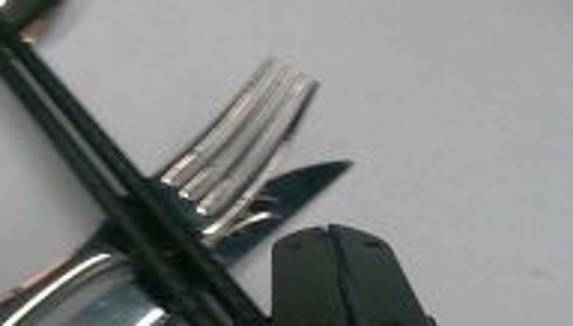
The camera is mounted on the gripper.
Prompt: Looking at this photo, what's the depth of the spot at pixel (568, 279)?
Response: 17.5 centimeters

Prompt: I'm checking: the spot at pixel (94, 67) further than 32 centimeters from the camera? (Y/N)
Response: N

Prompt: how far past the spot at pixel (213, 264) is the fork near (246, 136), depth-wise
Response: 3.7 centimeters

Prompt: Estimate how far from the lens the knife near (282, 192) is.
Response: 17.0 centimeters

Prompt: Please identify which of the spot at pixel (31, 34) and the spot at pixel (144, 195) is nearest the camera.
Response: The spot at pixel (144, 195)

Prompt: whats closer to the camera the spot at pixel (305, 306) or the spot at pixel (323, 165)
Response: The spot at pixel (305, 306)

